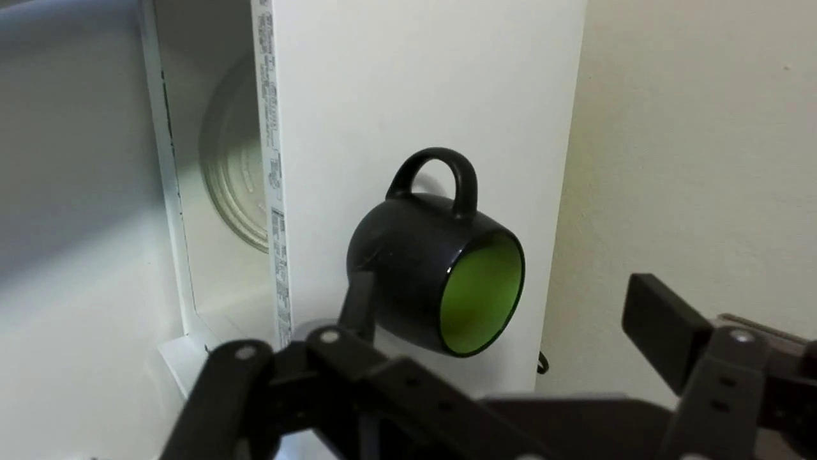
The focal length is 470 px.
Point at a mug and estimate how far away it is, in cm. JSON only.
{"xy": [443, 257], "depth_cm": 28.6}
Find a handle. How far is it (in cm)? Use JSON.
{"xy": [463, 208], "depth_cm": 31.0}
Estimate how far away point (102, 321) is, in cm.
55.0
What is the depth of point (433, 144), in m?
0.397
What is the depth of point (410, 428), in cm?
8.5
